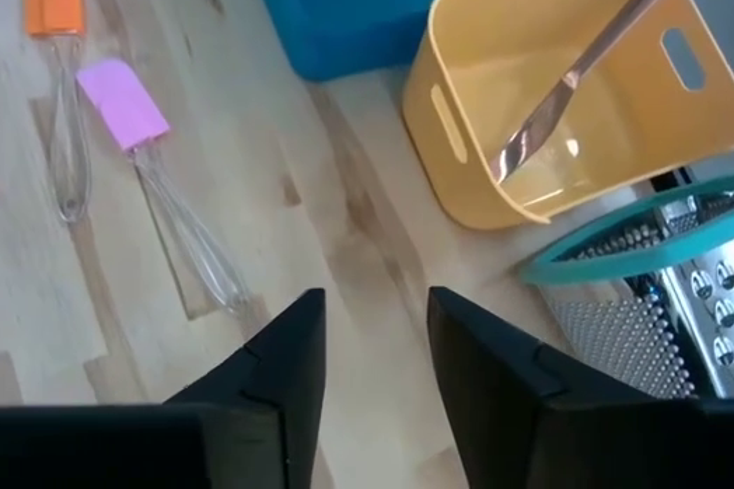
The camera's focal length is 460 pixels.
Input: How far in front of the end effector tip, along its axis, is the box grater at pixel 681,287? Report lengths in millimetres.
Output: 92
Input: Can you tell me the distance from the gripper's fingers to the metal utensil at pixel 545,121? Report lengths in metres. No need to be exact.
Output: 0.25
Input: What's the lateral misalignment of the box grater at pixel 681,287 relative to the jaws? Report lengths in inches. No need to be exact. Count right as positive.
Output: 6
